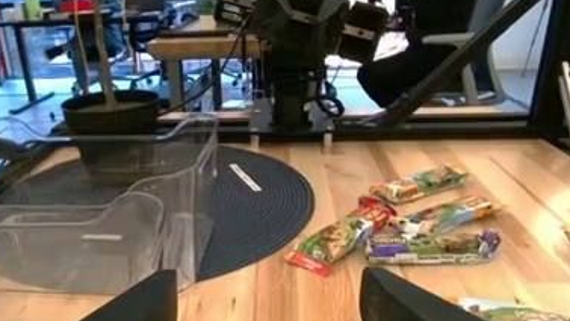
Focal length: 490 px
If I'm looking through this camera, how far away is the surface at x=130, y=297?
About 8.5 cm.
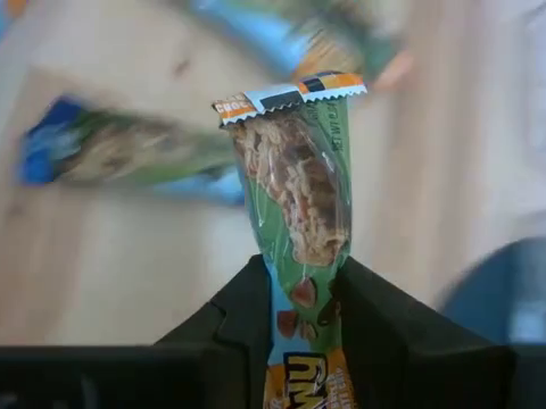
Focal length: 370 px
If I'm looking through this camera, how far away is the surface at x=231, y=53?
About 18.5 cm.
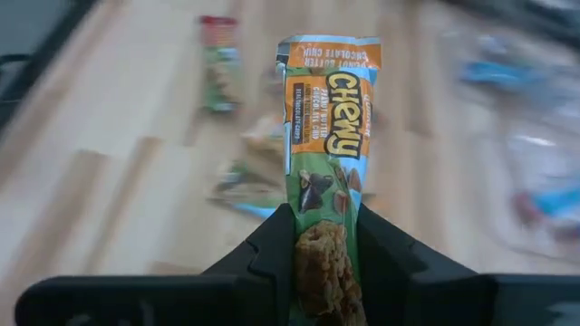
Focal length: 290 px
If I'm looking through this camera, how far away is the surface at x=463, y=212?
About 31.3 cm.
